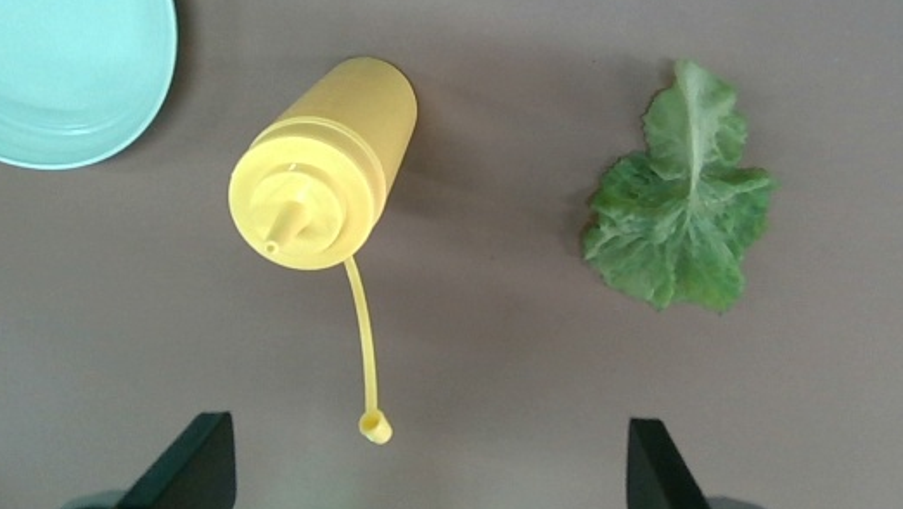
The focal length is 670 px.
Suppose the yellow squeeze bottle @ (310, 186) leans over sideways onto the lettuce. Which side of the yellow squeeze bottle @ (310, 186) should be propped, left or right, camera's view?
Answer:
Right.
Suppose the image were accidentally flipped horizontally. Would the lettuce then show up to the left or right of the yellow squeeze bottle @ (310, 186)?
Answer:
Left.
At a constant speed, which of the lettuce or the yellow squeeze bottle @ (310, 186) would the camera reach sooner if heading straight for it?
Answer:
The yellow squeeze bottle.
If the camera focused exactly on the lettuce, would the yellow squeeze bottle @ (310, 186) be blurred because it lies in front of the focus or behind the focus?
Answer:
In front of the focus.
